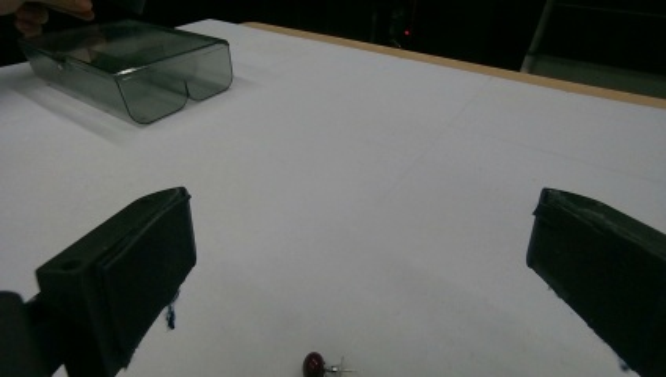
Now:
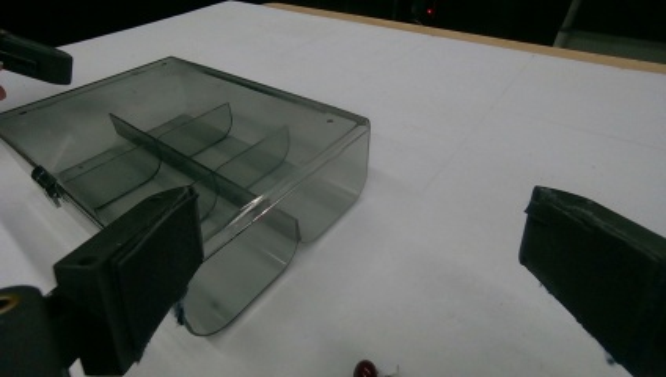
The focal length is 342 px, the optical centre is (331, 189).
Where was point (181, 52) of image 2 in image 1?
hidden
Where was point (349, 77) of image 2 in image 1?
[319, 95]
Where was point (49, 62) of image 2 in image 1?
moved
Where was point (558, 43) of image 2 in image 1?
[525, 67]
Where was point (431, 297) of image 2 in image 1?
[380, 297]
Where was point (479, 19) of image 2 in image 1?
[453, 43]
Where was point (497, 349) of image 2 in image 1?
[436, 342]
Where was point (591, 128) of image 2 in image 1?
[537, 144]
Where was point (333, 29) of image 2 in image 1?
[308, 49]
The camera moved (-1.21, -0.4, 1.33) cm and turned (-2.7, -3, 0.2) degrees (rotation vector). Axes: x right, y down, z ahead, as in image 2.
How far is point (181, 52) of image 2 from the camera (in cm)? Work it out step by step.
In image 1: hidden, so can't triangulate
Estimated depth ≈ 40.3 cm
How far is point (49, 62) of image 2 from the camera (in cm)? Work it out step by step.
In image 1: it moved, so can't triangulate
Estimated depth ≈ 25.1 cm
